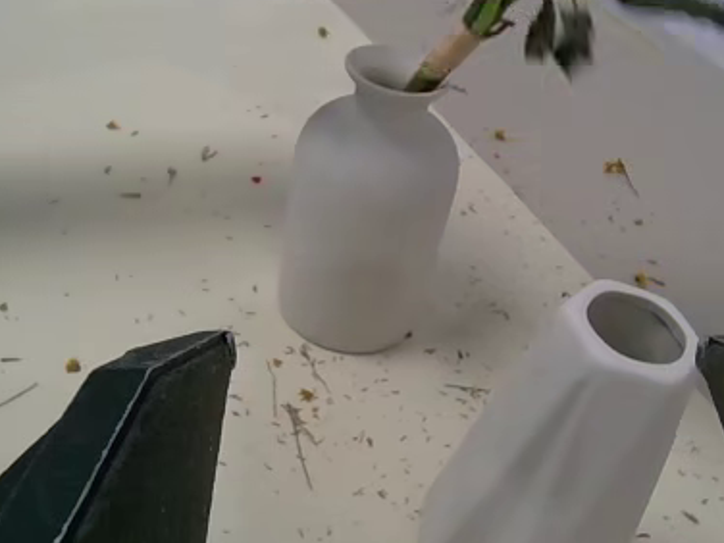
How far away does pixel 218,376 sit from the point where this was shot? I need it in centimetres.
9.7 centimetres
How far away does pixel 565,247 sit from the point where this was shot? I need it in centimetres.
48.8 centimetres
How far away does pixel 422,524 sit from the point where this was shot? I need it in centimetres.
28.6 centimetres
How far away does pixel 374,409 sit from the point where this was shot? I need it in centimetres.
35.9 centimetres
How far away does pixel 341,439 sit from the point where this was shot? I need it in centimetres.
34.2 centimetres
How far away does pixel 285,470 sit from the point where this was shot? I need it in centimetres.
32.4 centimetres
